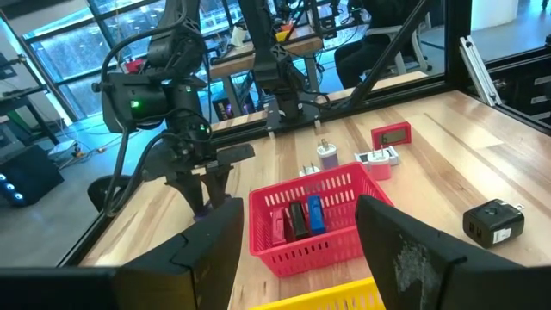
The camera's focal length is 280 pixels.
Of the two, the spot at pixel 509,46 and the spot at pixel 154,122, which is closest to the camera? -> the spot at pixel 154,122
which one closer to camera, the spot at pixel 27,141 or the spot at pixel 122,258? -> the spot at pixel 122,258
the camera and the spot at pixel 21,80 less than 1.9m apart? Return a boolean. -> false
